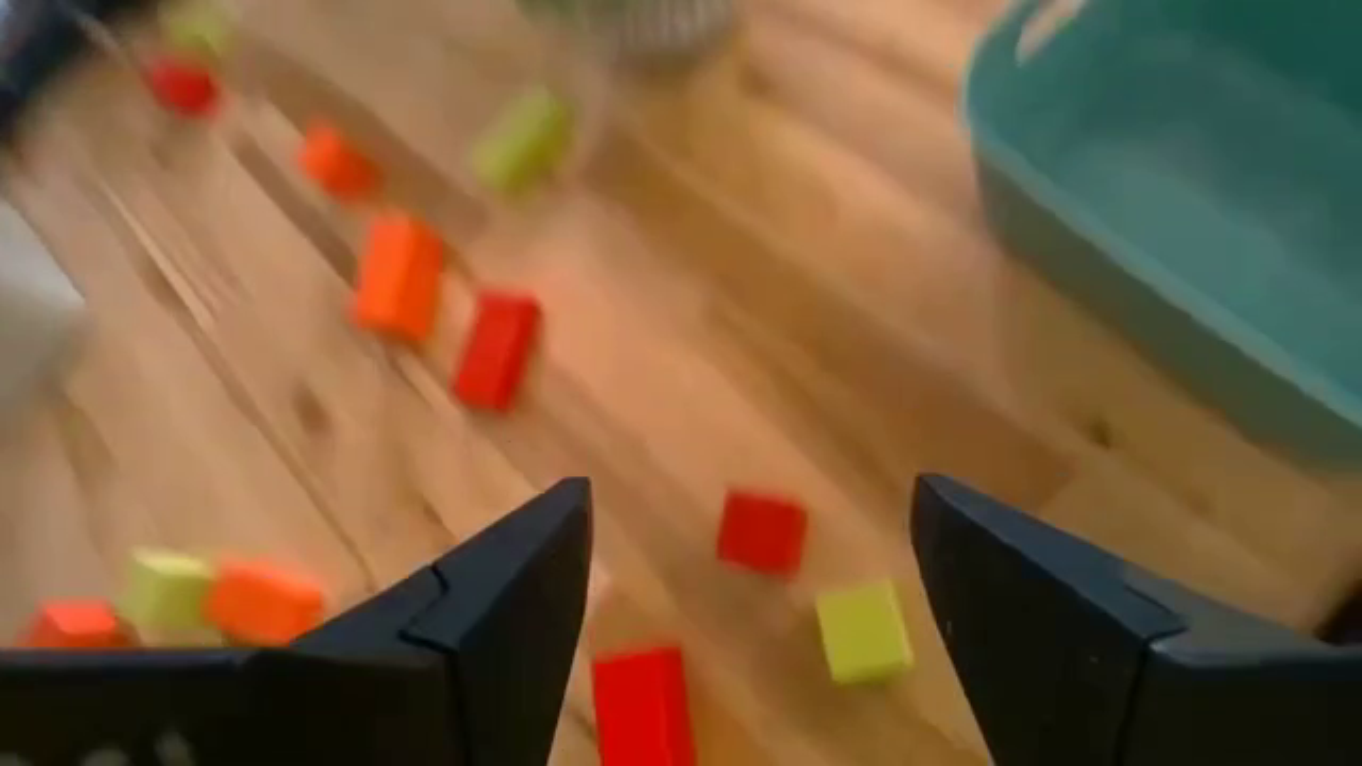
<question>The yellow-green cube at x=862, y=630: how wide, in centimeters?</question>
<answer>3.1 cm</answer>
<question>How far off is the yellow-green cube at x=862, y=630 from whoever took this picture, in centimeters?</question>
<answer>24.7 cm</answer>
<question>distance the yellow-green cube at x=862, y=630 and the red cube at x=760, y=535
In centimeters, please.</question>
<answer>5.0 cm</answer>
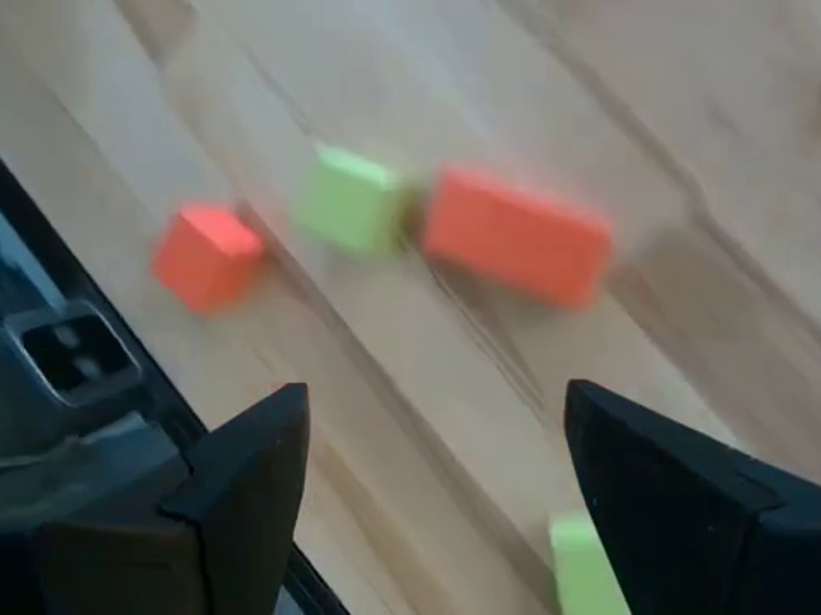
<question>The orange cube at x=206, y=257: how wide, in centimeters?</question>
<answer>4.3 cm</answer>
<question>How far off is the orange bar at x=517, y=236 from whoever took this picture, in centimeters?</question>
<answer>18.9 cm</answer>
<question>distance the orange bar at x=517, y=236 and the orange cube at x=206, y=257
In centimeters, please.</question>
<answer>11.9 cm</answer>
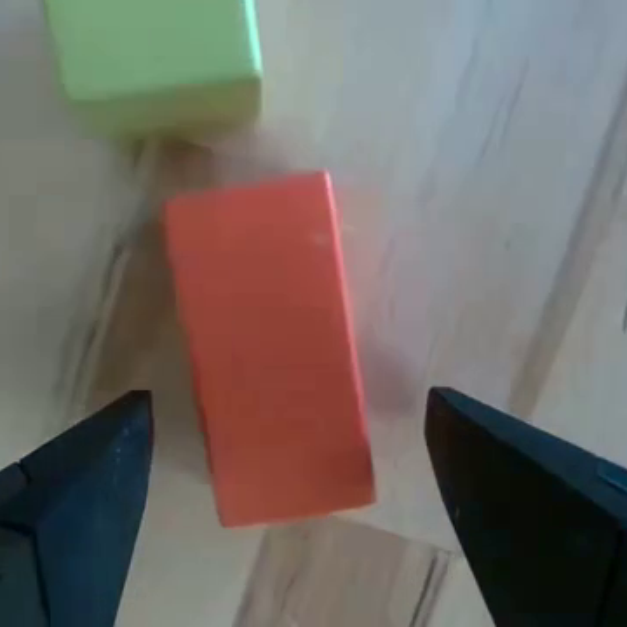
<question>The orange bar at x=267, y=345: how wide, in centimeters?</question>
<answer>2.8 cm</answer>
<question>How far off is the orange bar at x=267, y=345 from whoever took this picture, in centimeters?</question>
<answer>9.8 cm</answer>
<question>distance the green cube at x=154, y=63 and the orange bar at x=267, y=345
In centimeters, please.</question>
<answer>4.8 cm</answer>
